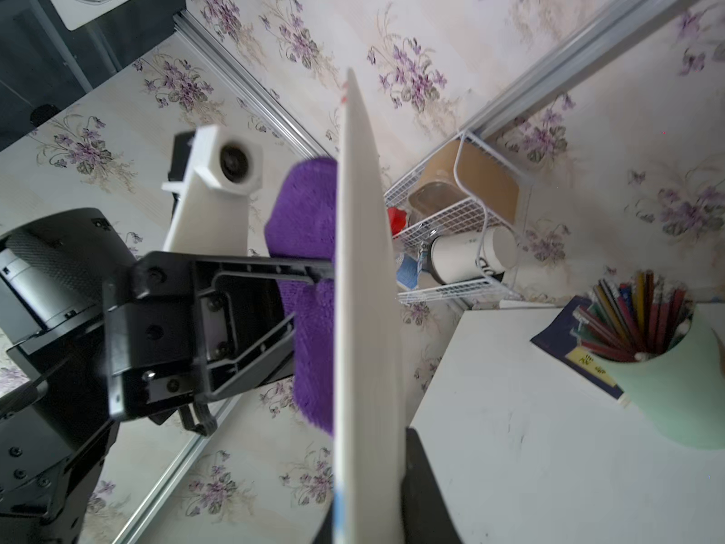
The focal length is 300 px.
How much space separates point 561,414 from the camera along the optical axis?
47.0 cm

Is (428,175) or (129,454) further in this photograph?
(129,454)

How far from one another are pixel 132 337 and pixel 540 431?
0.563 meters

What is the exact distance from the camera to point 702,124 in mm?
320

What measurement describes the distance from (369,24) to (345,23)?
0.143ft

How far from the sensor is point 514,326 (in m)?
0.670

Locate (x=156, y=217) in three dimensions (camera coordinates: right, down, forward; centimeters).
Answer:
(-40.3, -9.9, 62.5)

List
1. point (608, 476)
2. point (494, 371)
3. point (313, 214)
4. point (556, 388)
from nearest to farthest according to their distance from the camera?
1. point (313, 214)
2. point (608, 476)
3. point (556, 388)
4. point (494, 371)

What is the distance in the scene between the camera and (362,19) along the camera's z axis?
1.513 feet

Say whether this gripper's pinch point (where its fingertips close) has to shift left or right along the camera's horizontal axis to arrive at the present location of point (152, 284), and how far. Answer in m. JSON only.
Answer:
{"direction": "left", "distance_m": 0.096}

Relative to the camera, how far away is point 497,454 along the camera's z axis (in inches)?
20.28

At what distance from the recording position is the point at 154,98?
64.0cm

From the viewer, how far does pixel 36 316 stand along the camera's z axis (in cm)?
18.1

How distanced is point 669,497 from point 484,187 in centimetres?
40.1

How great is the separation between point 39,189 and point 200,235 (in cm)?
61.3

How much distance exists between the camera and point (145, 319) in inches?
5.33

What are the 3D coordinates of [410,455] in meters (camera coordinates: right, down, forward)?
(0.013, 0.044, 0.079)

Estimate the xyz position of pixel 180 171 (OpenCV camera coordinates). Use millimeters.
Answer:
(-102, -53, 179)

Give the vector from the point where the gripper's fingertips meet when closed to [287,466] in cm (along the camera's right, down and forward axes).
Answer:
(-16.9, 34.7, 58.6)

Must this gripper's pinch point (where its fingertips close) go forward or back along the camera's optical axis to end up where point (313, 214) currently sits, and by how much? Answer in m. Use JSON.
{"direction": "forward", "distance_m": 0.037}

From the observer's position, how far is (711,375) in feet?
0.910

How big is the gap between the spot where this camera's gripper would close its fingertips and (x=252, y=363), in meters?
0.074

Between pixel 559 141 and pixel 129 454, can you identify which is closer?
pixel 559 141

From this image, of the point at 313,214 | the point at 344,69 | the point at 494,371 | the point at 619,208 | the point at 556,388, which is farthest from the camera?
the point at 494,371

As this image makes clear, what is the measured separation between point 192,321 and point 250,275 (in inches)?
1.27

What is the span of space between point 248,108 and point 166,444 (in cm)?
66.8

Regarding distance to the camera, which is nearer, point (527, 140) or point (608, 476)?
point (608, 476)
